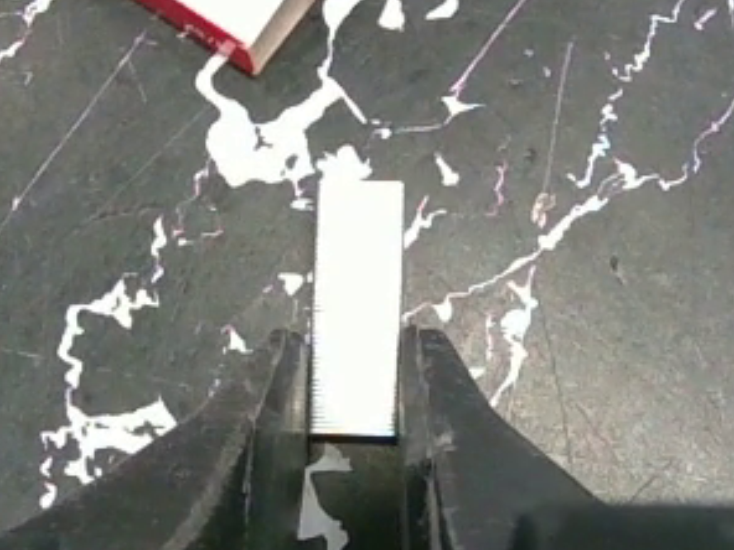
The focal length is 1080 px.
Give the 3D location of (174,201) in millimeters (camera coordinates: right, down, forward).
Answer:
(-28, -11, 160)

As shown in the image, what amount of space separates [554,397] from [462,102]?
4.6cm

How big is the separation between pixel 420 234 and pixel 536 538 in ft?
0.41

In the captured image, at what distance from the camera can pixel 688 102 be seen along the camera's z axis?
0.529 ft

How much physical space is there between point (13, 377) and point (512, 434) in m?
0.08

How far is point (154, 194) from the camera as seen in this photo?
0.527 feet

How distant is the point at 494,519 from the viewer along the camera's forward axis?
0.08 metres

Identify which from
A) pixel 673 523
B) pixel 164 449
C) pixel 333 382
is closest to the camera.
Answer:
pixel 673 523

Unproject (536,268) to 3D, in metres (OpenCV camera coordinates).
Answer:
(0.025, -0.001, 0.157)

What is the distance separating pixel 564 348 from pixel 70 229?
74mm

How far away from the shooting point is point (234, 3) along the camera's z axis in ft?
0.51

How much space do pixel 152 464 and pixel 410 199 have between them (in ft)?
0.24

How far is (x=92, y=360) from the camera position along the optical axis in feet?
0.51

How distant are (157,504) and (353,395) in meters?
0.07

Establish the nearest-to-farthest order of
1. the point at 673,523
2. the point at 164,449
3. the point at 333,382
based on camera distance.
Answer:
the point at 673,523
the point at 164,449
the point at 333,382

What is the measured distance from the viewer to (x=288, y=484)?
123 millimetres

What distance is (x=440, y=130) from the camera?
0.16 metres

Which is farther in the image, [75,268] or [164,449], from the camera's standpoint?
[75,268]

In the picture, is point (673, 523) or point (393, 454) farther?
point (393, 454)

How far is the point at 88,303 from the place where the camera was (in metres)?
0.16

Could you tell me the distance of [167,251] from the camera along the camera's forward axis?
15.9 cm

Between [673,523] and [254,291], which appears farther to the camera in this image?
[254,291]

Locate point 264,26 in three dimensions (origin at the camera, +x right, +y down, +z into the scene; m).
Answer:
(-0.015, -0.036, 0.154)
